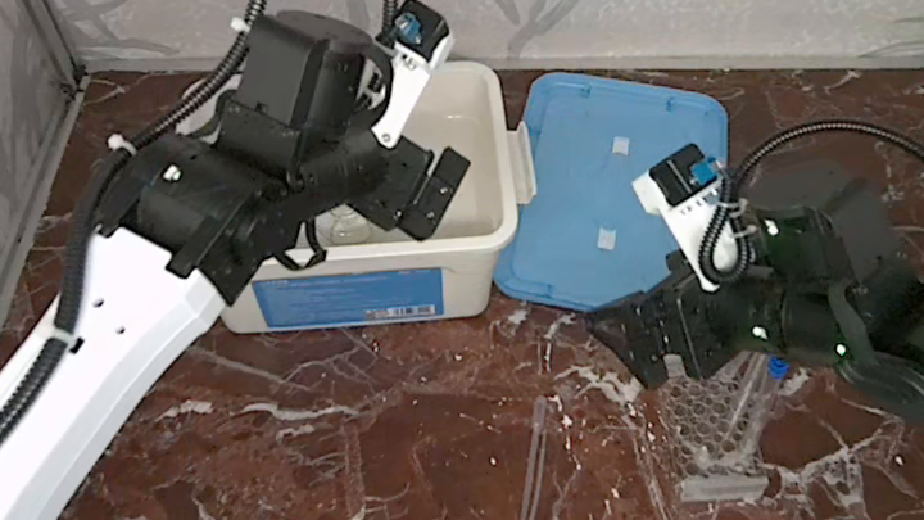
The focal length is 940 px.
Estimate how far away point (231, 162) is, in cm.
49.7
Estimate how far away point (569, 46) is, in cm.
126.5
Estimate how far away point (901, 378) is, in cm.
49.6
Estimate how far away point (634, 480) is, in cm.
89.1
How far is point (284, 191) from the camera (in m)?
0.510
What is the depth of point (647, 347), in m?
0.625
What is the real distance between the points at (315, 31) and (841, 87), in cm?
89.6
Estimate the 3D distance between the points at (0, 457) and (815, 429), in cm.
76.0
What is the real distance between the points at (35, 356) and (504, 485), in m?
0.551
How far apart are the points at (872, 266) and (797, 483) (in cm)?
44.2
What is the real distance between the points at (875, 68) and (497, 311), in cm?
63.0
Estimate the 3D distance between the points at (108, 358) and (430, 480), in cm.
51.5
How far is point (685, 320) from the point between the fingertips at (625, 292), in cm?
10.8
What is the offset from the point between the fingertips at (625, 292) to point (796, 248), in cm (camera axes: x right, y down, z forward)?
6.9, -5.3, -18.3
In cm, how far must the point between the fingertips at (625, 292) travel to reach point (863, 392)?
21.8
